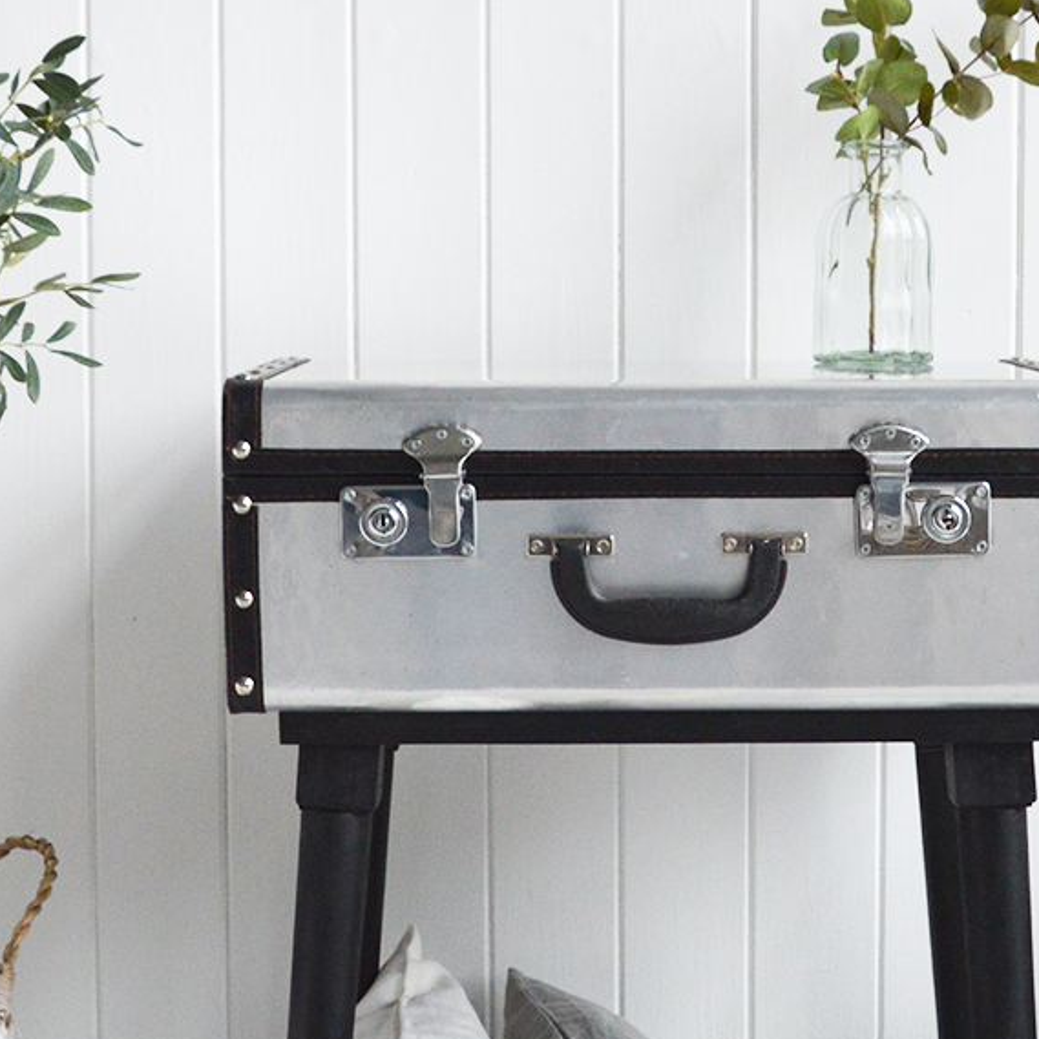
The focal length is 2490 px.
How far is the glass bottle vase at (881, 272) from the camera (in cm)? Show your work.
Opposite edges: (873, 139), (873, 377)
Physical size ~ 17.6 cm
Size in the image = 377 - 139 = 238 px
Depth = focal length * physical size / size in the image = 2490 * 17.6 / 238 = 184.1 cm
